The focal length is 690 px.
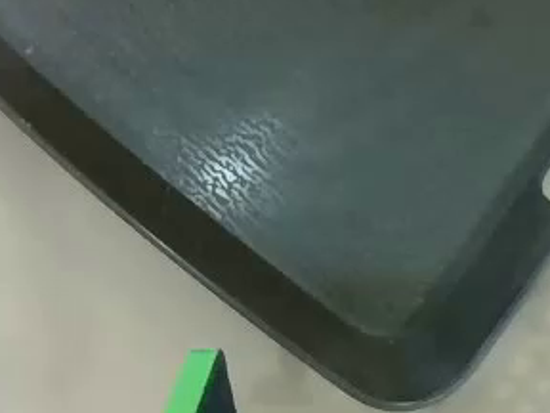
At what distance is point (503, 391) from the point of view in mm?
254

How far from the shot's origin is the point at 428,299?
254 millimetres

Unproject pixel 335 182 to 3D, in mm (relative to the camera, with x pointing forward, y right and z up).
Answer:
(258, 22, 9)

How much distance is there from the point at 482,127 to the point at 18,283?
19.3cm

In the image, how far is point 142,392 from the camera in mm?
259

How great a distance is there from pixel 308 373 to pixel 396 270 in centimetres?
5.1

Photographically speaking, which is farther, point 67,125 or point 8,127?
point 8,127

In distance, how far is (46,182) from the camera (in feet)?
0.876

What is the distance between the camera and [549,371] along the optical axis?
25.3 centimetres

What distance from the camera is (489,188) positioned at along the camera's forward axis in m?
0.256

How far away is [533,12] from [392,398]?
6.42 inches

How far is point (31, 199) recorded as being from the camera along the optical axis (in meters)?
0.267

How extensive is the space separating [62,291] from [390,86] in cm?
15.0

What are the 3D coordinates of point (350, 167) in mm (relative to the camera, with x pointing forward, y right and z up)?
(258, 28, 15)

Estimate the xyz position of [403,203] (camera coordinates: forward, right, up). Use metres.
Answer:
(0.257, 0.048, 0.001)

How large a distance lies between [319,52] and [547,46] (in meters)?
0.093

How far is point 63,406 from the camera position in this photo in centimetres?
26.0

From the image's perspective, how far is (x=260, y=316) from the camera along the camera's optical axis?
0.230m

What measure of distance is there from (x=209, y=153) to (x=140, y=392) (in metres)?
0.095
